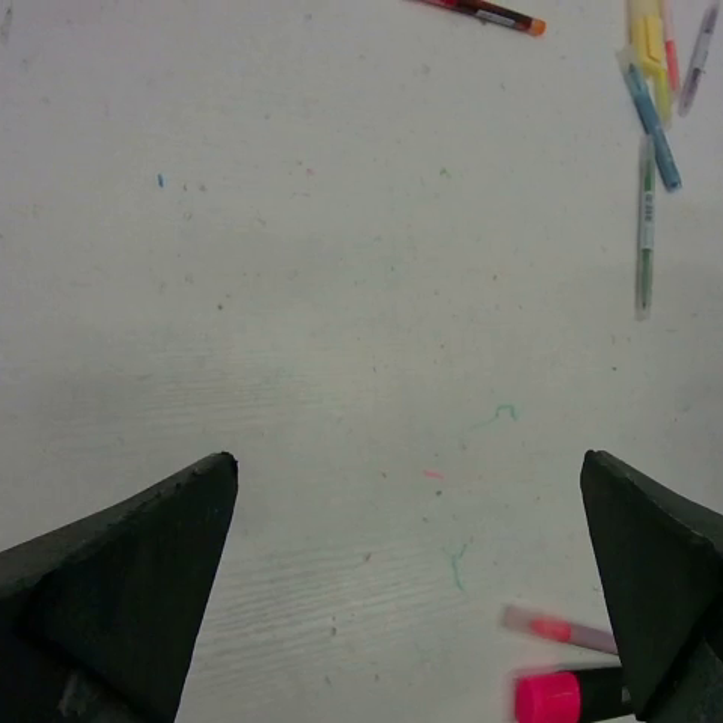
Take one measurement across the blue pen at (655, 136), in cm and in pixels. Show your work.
Real span ≈ 12.0 cm
Endpoints: (623, 50), (675, 188)
Apparent span = √((675 − 623)² + (188 − 50)²) = 147 px
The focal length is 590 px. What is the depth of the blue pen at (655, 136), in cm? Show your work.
Distance = focal length × real span ÷ apparent span = 590 × 12.0 ÷ 147 = 48.2 cm
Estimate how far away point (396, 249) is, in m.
0.327
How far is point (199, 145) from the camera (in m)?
0.281
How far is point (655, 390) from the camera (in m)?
0.414
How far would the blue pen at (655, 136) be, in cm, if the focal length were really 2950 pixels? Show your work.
Distance = focal length × real span ÷ apparent span = 2950 × 12.0 ÷ 147 = 240.8 cm
